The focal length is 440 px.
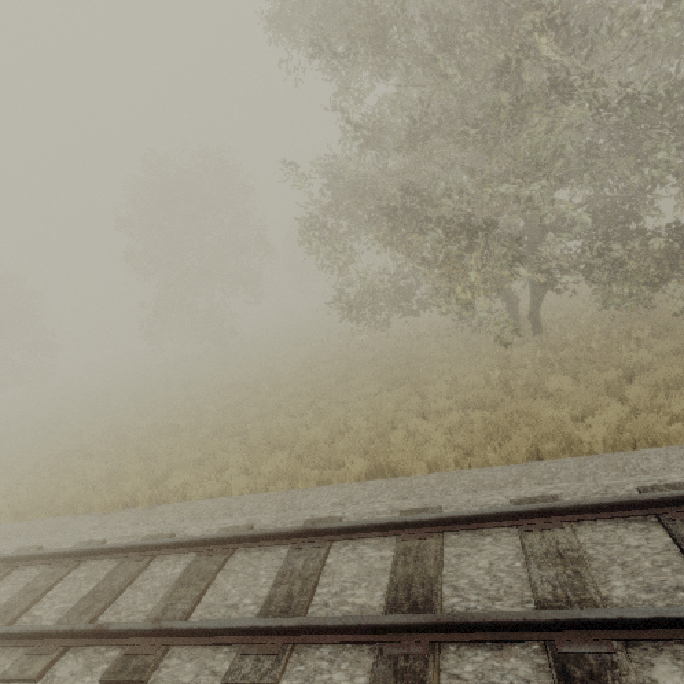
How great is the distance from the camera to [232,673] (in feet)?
12.6

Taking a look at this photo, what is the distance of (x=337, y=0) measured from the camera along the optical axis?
11.1m

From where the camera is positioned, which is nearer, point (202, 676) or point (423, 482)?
point (202, 676)

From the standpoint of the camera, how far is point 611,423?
7.27 m

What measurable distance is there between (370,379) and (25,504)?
1005 centimetres

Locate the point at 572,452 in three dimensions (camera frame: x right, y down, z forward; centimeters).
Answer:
(392, 191, 746)

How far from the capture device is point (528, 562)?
169 inches

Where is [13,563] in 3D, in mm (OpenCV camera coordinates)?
(-5426, 3672, 7005)

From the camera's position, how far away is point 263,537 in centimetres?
579

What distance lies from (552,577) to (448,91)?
32.5 ft

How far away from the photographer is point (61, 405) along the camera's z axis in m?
25.9

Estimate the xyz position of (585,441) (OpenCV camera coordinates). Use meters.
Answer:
(3.99, 1.66, 7.19)

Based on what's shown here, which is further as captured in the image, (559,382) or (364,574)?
(559,382)

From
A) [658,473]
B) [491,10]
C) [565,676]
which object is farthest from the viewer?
[491,10]

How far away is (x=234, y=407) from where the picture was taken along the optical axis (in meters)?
15.2

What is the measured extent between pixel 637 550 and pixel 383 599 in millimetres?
2516

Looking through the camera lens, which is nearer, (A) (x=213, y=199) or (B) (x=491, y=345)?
(B) (x=491, y=345)

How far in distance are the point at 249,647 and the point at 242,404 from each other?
12814 mm

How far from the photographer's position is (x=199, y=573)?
5.49m

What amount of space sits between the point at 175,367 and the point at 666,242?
28494 millimetres

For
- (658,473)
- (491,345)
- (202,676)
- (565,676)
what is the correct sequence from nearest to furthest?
(565,676), (202,676), (658,473), (491,345)

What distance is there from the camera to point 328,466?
904 centimetres

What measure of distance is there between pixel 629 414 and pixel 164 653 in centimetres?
832
